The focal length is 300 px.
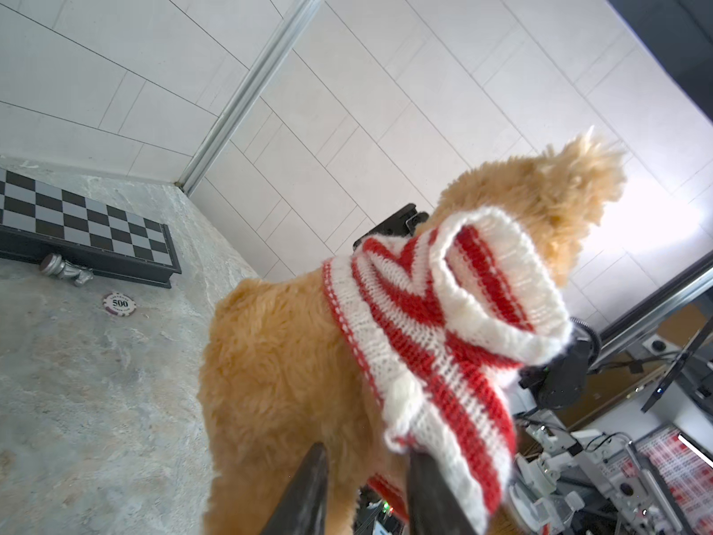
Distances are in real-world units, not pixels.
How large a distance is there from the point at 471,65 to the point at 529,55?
12.4 centimetres

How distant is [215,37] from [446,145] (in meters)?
0.538

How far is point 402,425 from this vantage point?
0.252 ft

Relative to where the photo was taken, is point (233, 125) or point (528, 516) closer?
point (528, 516)

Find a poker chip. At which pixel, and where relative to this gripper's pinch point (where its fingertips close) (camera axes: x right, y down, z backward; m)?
(118, 303), offset (-0.351, -0.006, -0.358)

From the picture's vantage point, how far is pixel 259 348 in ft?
0.401

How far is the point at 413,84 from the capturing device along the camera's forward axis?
730 mm

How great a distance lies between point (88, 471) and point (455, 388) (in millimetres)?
400

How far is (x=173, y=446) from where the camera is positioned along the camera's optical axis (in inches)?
14.46

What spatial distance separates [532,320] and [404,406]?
1.81 inches

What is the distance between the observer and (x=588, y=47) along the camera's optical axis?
0.652 m

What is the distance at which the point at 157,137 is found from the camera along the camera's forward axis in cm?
70.7

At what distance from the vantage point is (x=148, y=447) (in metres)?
0.348

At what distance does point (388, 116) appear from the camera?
751 mm

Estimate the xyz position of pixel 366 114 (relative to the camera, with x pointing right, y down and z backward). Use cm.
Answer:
(2.5, -35.2, -76.0)

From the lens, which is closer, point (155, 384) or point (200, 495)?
point (200, 495)

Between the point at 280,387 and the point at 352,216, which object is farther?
the point at 352,216

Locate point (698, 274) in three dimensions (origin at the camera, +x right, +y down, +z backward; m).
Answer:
(0.739, 0.015, -0.619)
